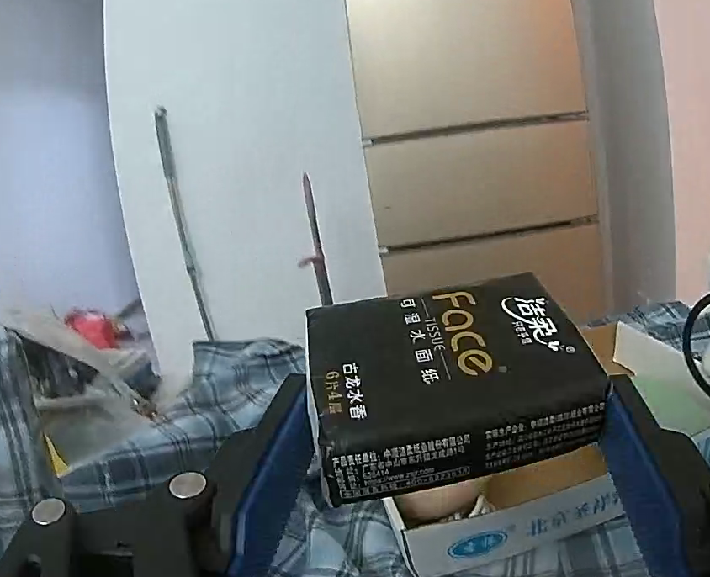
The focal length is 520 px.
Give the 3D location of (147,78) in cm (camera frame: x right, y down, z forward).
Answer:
(-75.1, -69.6, 159.5)

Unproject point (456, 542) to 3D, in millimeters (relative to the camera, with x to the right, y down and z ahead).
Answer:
(45, 129, 235)

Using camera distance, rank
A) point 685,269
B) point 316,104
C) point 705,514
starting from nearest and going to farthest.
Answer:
point 705,514
point 685,269
point 316,104

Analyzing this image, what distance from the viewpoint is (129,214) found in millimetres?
1732

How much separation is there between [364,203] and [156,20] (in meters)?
0.989

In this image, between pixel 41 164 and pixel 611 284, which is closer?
pixel 611 284

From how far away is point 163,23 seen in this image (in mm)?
1538

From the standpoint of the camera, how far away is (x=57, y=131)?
2917 mm

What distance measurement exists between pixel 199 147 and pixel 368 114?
0.795 m

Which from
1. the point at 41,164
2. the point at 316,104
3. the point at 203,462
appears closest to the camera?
the point at 203,462

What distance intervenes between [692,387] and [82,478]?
1.389 feet

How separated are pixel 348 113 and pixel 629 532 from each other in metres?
1.522

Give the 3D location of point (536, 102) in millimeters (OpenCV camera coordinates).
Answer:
(394, -415, 1046)

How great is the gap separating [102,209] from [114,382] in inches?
134.01

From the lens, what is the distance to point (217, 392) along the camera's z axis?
0.441 metres

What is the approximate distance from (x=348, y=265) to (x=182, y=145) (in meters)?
0.704

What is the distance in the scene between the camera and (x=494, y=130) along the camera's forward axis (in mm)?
1073

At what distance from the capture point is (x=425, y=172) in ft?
3.650

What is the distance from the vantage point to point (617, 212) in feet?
5.051

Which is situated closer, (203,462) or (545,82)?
(203,462)

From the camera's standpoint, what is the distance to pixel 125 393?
0.427 metres

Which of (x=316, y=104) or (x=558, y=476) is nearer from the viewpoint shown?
(x=558, y=476)

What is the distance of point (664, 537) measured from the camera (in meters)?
0.065
